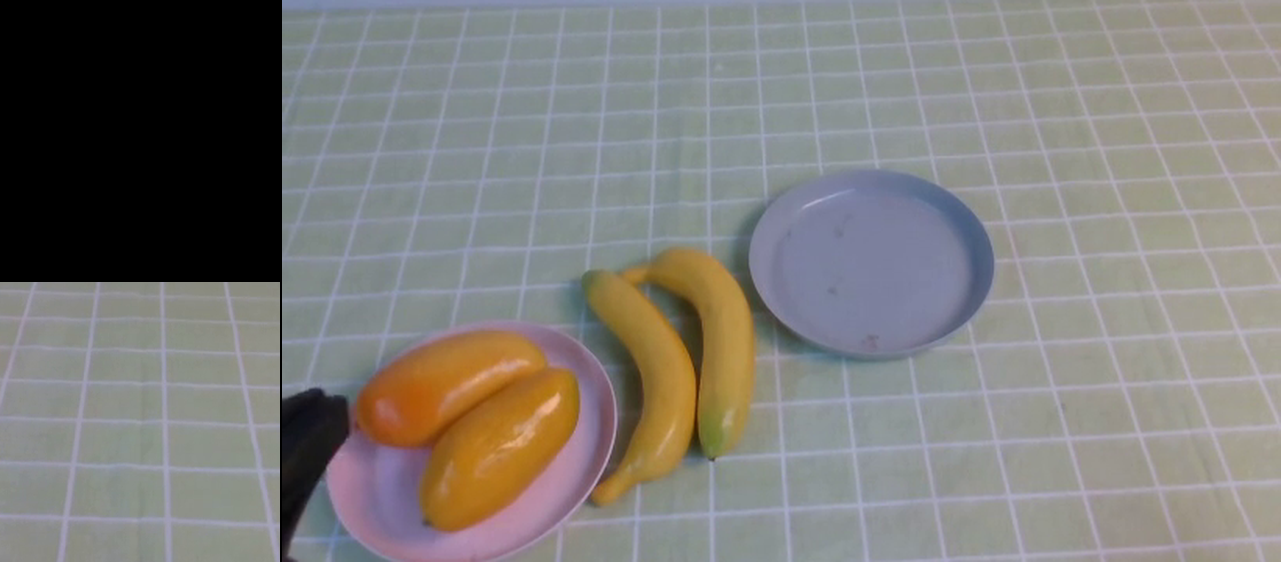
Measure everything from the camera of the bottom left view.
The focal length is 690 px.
lens-to-pixel (1, 410) distance (inches)	15
pixel (161, 488) depth estimate (inches)	14
distance pixel (1, 410) to pixel (228, 387) (inches)	6
3D dist pixel (45, 390) to pixel (161, 488) (inches)	4
dist pixel (132, 361) to pixel (185, 313) (inches)	3
